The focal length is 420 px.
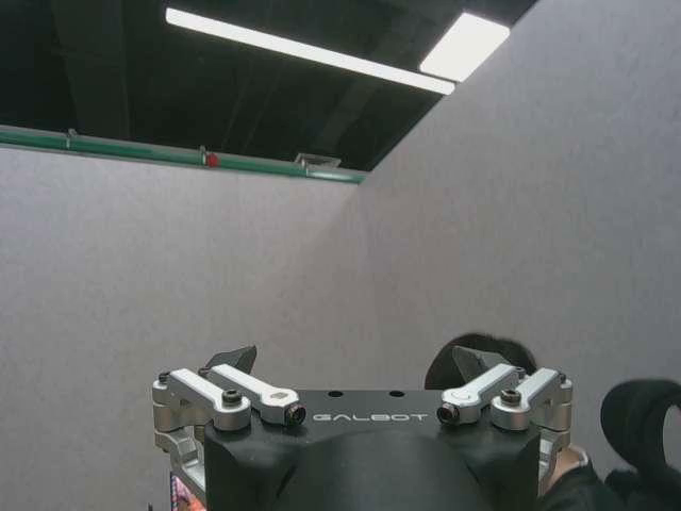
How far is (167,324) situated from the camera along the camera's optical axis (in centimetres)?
114.4

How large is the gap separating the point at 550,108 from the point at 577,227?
26.8 cm

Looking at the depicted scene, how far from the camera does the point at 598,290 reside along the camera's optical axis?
0.796 m

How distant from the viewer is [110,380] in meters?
1.049

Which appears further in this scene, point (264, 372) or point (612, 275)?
point (264, 372)

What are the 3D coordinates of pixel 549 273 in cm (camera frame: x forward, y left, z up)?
(88.4, -45.4, -3.0)

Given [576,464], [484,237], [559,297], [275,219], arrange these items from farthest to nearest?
[275,219] > [484,237] > [559,297] > [576,464]

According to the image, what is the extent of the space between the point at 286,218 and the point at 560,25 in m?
0.901

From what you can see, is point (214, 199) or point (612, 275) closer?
point (612, 275)

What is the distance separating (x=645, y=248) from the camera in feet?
2.401

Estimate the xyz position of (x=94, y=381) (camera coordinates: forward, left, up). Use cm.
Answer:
(103.4, 60.4, -30.7)

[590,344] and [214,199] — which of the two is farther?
[214,199]

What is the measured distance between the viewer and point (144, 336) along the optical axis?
1110 millimetres

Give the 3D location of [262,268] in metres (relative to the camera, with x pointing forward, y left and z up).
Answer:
(1.308, 0.231, -0.031)

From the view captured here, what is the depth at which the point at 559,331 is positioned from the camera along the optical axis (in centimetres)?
85.9

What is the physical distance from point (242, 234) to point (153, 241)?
0.258 metres

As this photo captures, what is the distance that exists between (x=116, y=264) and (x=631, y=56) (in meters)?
1.266

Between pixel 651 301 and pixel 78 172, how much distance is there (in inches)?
54.80

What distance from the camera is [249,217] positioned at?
1.343m

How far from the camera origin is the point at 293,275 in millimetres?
1339

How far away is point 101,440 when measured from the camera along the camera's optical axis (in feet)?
3.298

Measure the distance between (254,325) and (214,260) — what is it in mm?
230

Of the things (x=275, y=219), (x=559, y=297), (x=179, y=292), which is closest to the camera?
(x=559, y=297)
